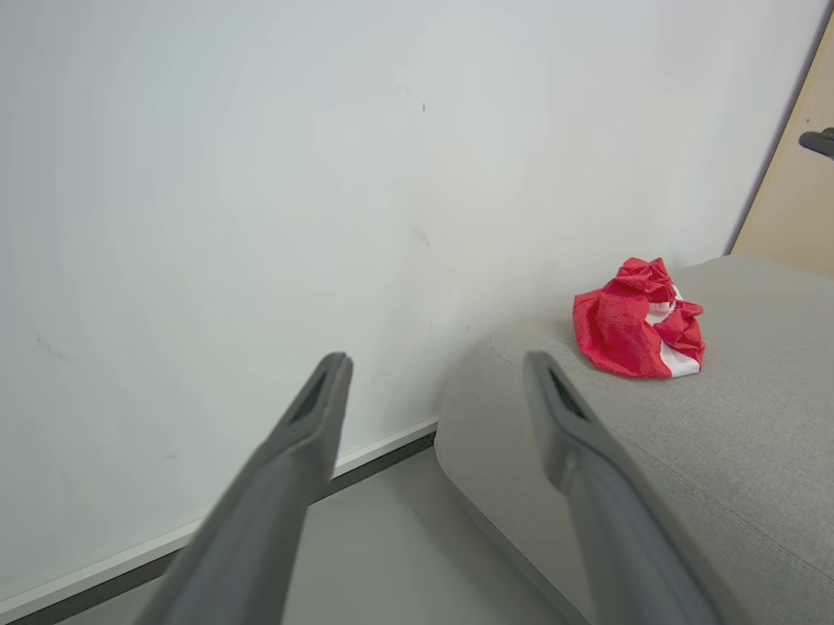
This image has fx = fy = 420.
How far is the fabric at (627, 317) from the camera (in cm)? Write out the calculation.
Physical size ~ 14.8 cm
Edge pixels: (573, 317), (694, 317)
Apparent size = 694 - 573 = 121 px
Distance from the camera = focal length * physical size / apparent size = 420 * 14.8 / 121 = 51.4 cm
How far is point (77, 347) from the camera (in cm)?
39.5
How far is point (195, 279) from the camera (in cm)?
43.7
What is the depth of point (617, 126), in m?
0.773
